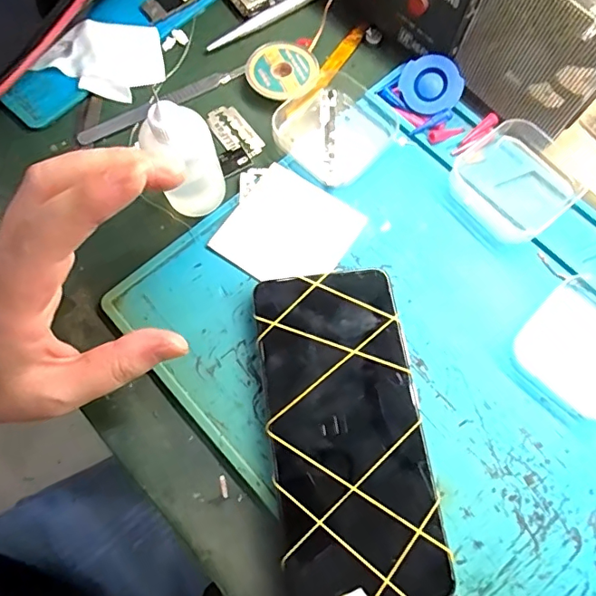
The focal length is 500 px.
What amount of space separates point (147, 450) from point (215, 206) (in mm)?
140

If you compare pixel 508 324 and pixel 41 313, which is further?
pixel 508 324

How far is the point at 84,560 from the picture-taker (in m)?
0.442

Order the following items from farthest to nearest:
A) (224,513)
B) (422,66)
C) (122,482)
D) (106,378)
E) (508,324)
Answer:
(122,482) > (422,66) > (508,324) > (224,513) > (106,378)

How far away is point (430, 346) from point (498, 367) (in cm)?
3.7

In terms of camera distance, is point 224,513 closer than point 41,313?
No

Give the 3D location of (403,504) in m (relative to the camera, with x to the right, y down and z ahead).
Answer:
(0.049, 0.096, 0.235)

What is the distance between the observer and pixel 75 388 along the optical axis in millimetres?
219

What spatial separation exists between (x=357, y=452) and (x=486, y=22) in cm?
24.3

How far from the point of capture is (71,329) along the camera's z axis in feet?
0.890

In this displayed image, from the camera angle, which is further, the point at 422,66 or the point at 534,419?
the point at 422,66

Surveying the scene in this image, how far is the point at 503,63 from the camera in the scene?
293 mm

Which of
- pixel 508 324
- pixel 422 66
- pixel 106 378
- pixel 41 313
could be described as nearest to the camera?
pixel 41 313

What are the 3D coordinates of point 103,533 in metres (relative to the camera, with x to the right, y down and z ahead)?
(-0.173, 0.210, 0.449)

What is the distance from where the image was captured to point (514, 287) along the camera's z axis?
28.2cm

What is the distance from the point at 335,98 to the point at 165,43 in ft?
0.393

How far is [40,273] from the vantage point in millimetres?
180

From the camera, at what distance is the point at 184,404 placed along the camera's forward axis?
10.16 inches

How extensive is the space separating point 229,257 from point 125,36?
0.554 feet

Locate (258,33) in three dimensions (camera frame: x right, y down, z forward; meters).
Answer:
(-0.027, -0.179, 0.342)

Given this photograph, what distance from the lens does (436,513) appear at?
234 mm

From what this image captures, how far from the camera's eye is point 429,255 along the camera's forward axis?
290mm

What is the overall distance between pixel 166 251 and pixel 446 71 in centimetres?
19.9
